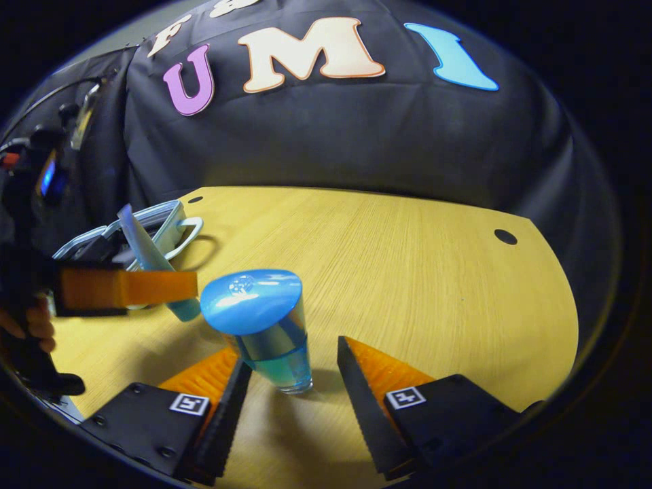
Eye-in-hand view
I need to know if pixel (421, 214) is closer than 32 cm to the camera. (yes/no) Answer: no
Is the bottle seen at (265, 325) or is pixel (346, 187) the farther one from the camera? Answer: pixel (346, 187)
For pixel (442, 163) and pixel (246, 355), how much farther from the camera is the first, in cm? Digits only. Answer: 35.5
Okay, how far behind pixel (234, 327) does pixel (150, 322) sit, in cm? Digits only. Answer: 15.0
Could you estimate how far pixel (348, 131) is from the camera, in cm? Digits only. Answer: 46.8
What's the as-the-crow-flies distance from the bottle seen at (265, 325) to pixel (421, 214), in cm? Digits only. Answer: 45.0
